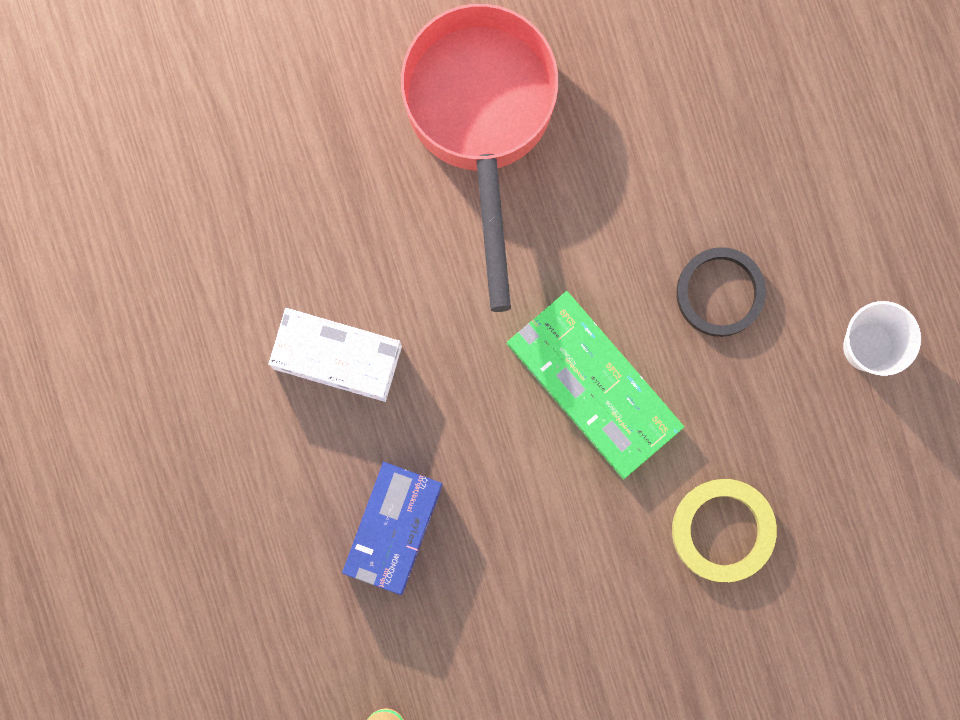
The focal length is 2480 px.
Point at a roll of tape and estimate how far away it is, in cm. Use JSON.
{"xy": [759, 514], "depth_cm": 270.9}
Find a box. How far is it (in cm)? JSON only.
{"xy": [595, 385], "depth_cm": 271.2}
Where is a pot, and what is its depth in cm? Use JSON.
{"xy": [481, 105], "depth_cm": 276.5}
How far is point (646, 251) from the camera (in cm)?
275.6
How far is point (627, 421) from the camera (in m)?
2.709
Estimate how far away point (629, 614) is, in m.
2.724
